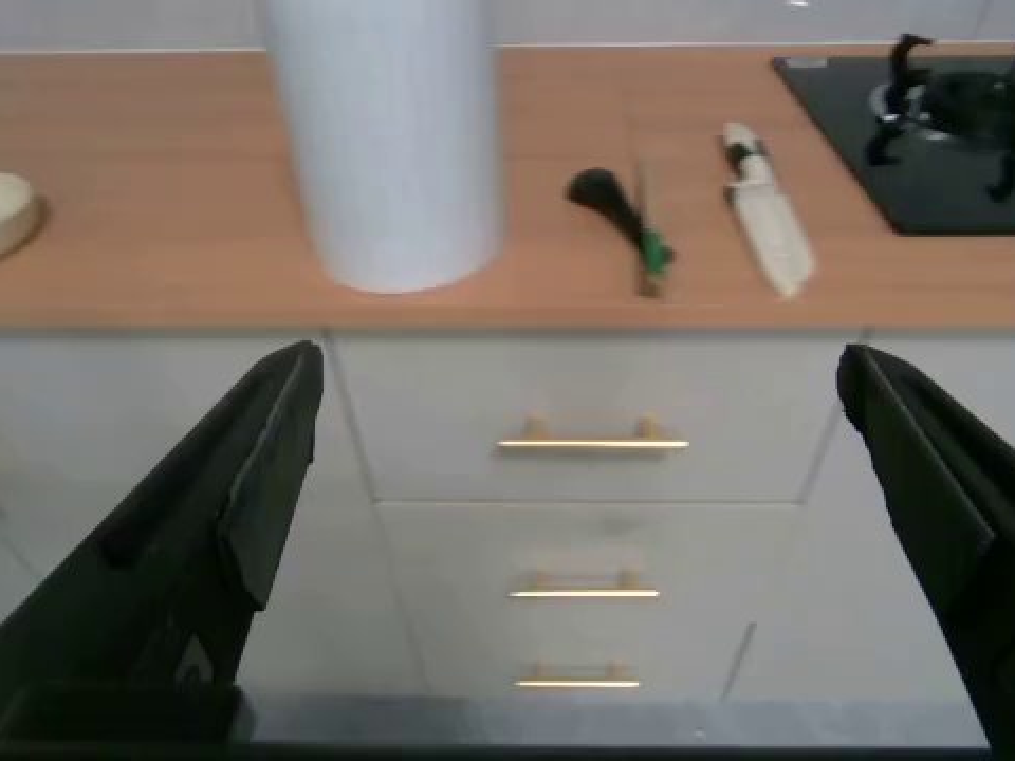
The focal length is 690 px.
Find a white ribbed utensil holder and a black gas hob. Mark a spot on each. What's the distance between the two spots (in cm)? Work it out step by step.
White ribbed utensil holder: pixel (381, 136), depth ≈ 38.4 cm
Black gas hob: pixel (1013, 127), depth ≈ 62.4 cm
Difference across the image ≈ 53.1 cm
Depth difference = 62.4 - 38.4 = 24.0 cm
Straight-line distance = √(difference across the image² + depth difference²) = √(53.1² + 24.0²) = 58.3 cm
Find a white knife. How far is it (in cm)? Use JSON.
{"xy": [768, 206], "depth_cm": 51.8}
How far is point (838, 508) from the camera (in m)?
0.602
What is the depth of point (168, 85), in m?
0.780
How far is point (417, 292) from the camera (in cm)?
45.3
